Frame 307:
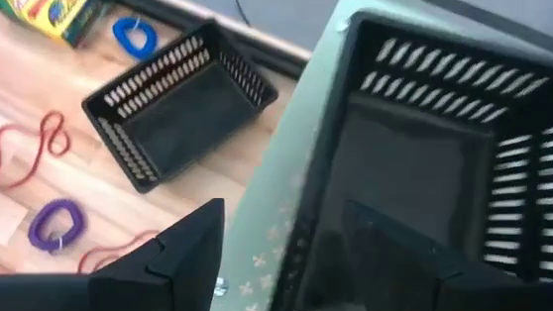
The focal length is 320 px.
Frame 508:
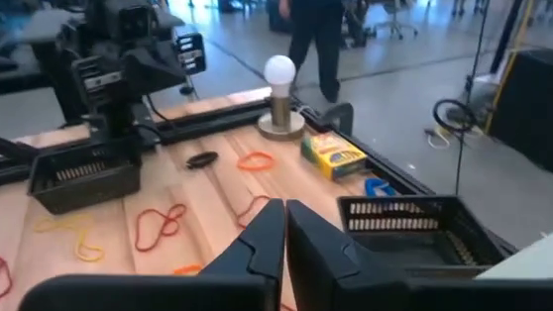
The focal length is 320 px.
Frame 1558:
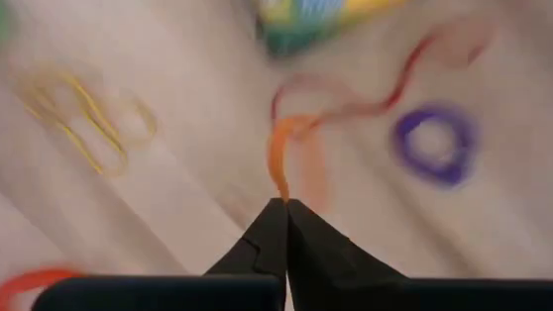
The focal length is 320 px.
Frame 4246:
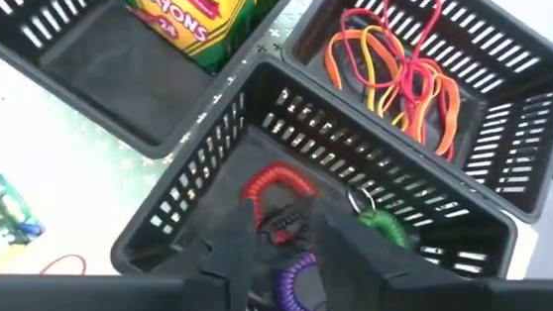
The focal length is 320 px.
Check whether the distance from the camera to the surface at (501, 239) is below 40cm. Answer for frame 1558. yes
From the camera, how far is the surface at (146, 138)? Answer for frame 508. 59.5cm from the camera.
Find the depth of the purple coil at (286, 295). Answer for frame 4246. It's roughly 17.1cm from the lens.
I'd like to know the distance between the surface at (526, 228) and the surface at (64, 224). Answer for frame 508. Just about 189.5cm.
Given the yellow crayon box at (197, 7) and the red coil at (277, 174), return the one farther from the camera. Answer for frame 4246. My answer is the red coil.
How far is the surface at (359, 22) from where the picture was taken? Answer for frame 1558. Maybe 19.9cm.
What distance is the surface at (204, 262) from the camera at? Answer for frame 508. Looks like 38.8cm.
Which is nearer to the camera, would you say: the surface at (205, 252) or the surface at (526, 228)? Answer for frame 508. the surface at (205, 252)
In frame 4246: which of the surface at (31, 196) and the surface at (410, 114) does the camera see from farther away Probably the surface at (31, 196).
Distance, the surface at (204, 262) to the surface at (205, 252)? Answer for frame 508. Approximately 1.7cm.
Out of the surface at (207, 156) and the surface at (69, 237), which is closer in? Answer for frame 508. That's the surface at (69, 237).
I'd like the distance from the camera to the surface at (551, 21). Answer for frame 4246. About 166.8cm from the camera.
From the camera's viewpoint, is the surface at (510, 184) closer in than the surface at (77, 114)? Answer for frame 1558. no
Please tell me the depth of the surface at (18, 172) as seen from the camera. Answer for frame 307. It's about 32.7cm away.
